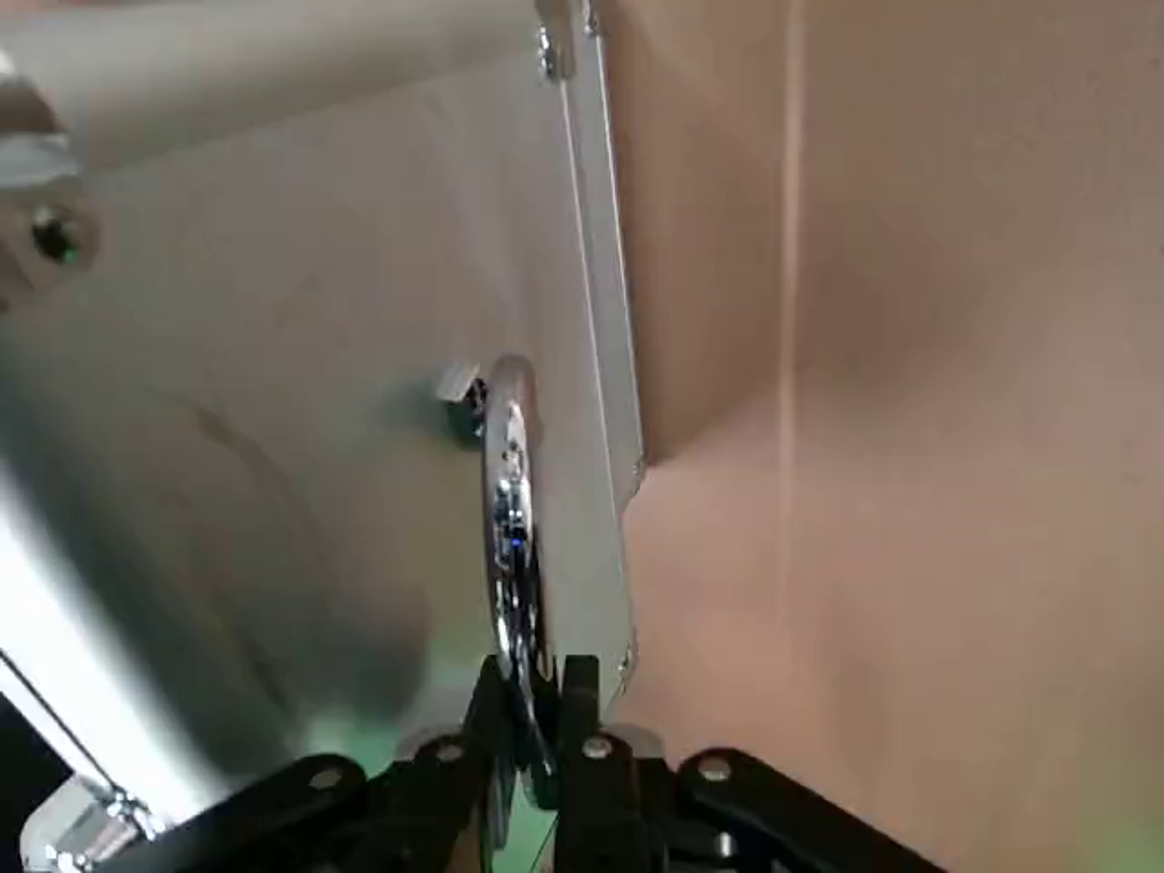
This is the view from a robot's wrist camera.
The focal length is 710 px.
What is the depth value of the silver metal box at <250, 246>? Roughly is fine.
5 inches.
